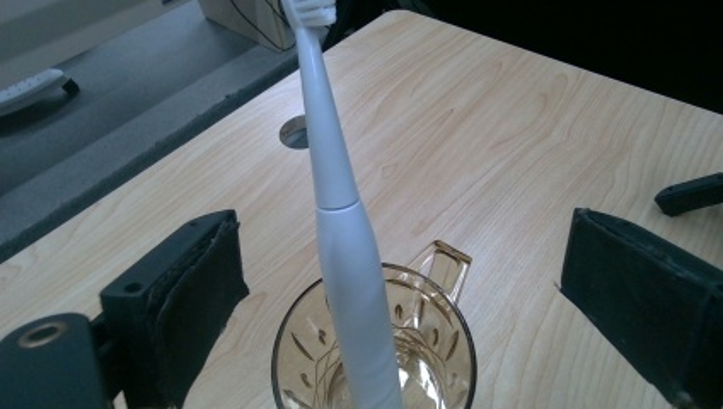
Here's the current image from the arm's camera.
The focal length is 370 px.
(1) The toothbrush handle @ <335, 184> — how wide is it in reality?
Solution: About 10 millimeters.
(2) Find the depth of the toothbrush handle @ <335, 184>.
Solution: I'd say 124 millimeters.
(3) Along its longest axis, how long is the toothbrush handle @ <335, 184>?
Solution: around 54 millimeters
